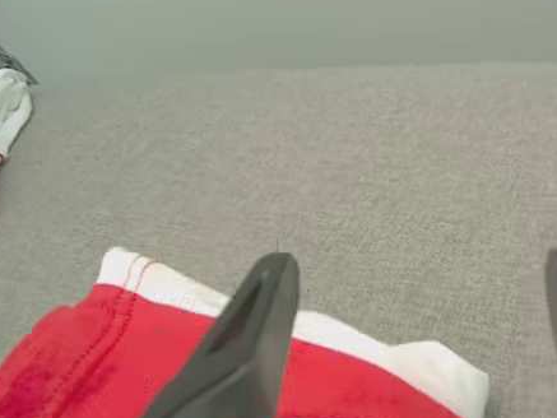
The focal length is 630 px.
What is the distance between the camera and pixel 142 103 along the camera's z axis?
41.1 cm

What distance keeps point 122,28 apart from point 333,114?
0.532 meters

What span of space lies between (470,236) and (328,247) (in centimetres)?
5.7

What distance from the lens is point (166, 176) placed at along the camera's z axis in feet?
1.107

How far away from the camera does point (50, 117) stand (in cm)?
45.3

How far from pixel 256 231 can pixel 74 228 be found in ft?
0.365

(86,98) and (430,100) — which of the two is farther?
(86,98)

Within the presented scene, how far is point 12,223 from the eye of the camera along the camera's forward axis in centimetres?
37.0

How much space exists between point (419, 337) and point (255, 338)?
4.99 inches

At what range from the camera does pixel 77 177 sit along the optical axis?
374 mm

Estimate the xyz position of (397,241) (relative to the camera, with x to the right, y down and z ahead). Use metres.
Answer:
(0.045, 0.012, 0.235)

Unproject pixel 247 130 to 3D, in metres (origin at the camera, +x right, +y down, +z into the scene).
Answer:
(-0.015, -0.041, 0.337)

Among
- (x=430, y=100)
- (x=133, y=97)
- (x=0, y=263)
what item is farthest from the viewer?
(x=133, y=97)

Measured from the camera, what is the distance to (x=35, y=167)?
40.6cm

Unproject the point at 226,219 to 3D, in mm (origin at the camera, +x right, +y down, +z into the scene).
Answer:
(-22, 5, 291)

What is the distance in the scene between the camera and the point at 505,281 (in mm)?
203

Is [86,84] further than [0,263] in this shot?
Yes

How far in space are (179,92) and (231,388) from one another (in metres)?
0.338

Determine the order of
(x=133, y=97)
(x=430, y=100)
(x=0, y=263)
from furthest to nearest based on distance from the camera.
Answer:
(x=133, y=97) > (x=0, y=263) > (x=430, y=100)

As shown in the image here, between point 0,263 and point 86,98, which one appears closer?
point 0,263

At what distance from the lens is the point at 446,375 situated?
0.556 feet

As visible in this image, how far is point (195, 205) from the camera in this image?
308 mm

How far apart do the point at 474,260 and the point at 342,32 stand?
462 millimetres
